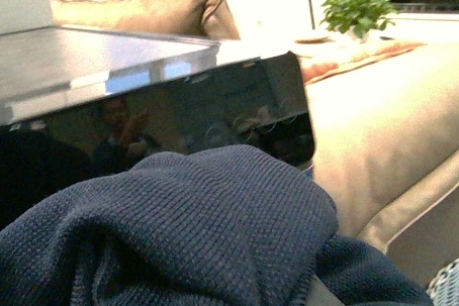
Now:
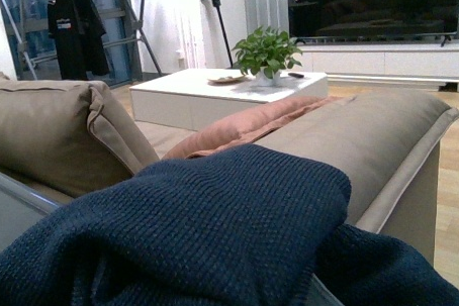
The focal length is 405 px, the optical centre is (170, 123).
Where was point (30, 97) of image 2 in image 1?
[143, 1]
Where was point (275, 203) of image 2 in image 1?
on the gripper
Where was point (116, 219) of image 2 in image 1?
on the gripper
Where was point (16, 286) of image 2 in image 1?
on the gripper
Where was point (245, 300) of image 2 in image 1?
on the gripper
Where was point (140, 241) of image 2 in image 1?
on the gripper
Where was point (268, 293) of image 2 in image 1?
on the gripper
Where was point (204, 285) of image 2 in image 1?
on the gripper
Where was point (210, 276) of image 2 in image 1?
on the gripper
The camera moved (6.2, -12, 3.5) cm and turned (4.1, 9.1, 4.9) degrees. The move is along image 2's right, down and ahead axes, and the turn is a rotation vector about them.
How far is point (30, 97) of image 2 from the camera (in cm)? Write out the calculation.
In image 1: (143, 1)
Lens distortion: small
Without the rotation = (143, 1) rotated by (-4.1, -9.1, -4.9) degrees = (69, 35)
Shift in y = 35 - 97 = -62 px
Pixels from centre = 35 - 123 = -88 px
Depth = (focal length * move down - pixels from centre * move ahead) / shift = (405 * (-12) - (-88) * 3.5) / (-62) = (-4860 - (-308)) / (-62) = -4552 / (-62) = 73.4 cm
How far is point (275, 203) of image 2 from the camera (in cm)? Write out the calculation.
In image 1: it moves with the camera, so can't triangulate
Depth by eye ≈ 7.4 cm
